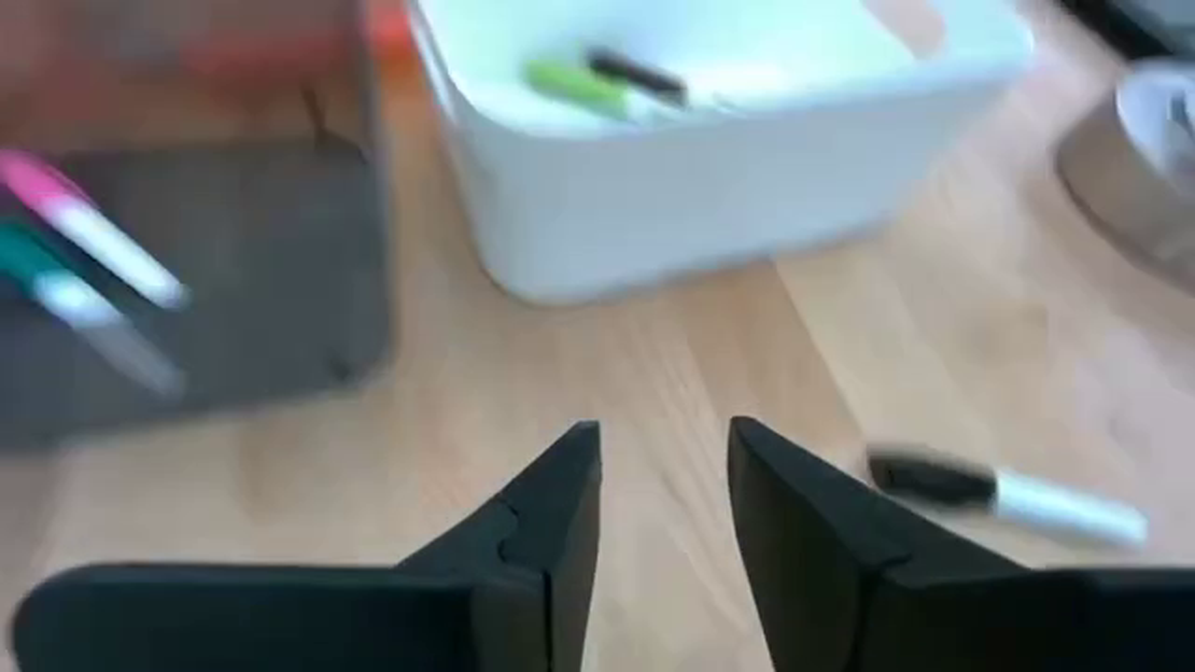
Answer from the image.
the marker near 1011,495 grip opening: 16 mm
approx. length of the marker near 1011,495: 89 mm
